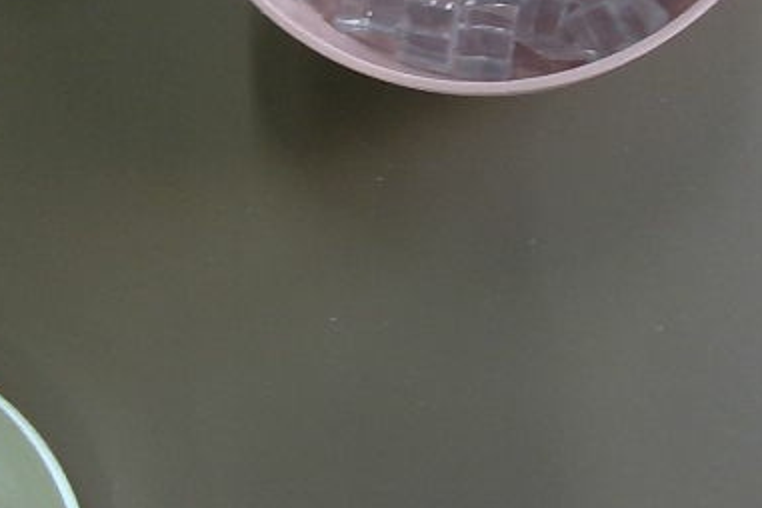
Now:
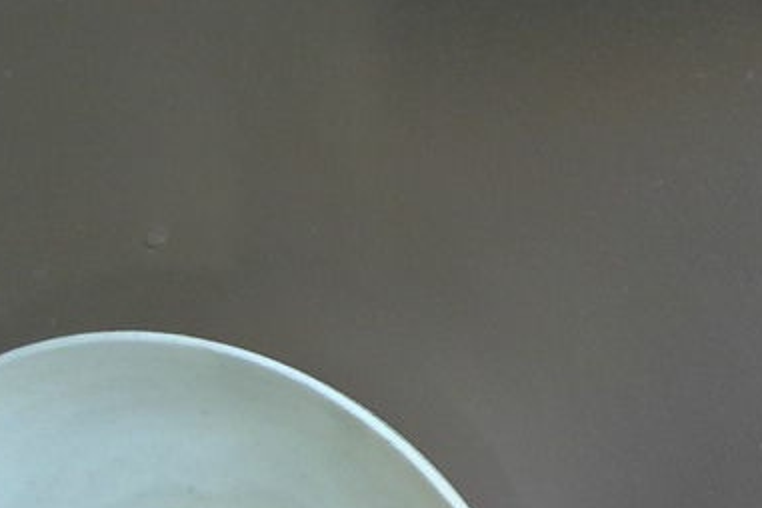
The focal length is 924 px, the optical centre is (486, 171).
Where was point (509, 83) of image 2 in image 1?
[80, 184]
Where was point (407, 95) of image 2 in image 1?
[20, 186]
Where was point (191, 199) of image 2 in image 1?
out of view
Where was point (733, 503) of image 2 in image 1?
[177, 435]
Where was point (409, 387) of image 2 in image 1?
[0, 362]
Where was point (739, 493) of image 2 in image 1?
[181, 430]
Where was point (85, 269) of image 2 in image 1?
out of view
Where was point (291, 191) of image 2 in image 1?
out of view
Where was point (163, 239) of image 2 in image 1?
out of view
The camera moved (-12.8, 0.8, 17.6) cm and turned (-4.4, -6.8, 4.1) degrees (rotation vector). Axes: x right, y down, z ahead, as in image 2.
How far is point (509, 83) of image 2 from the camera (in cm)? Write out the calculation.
In image 1: (80, 184)
Lens distortion: small
Corrected for the turn = (80, 184) rotated by (4.4, 6.8, -4.1) degrees = (204, 138)
Shift in x = 204 - 509 = -305 px
Pixels from centre = 204 - 486 = -282 px
Depth = (focal length · move right - pixels from centre · move ahead) / shift = (924 · (-12.8) - (-282) · 17.6) / (-305) = (-11827.2 - (-4963.2)) / (-305) = -6864 / (-305) = 22.5 cm
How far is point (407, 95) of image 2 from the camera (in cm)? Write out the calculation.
In image 1: (20, 186)
Lens distortion: small
Corrected for the turn = (20, 186) rotated by (4.4, 6.8, -4.1) degrees = (150, 144)
Shift in x = 150 - 407 = -257 px
Pixels from centre = 150 - 486 = -336 px
Depth = (focal length · move right - pixels from centre · move ahead) / shift = (924 · (-12.8) - (-336) · 17.6) / (-257) = (-11827.2 - (-5913.6)) / (-257) = -5913.6 / (-257) = 23.0 cm
